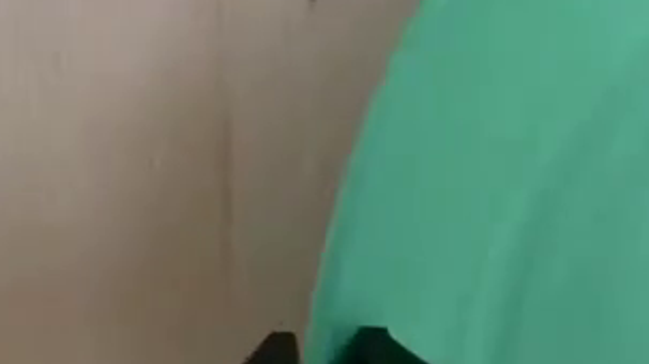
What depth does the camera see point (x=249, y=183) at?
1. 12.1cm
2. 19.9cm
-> 1.
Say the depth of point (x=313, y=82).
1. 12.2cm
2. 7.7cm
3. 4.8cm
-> 1.
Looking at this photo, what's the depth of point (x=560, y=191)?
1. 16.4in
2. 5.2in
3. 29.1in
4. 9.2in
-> 2.
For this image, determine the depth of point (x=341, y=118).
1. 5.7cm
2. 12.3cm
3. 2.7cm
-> 2.
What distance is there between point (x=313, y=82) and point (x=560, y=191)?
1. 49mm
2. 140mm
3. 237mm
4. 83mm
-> 1.
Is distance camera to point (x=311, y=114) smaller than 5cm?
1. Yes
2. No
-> 2.
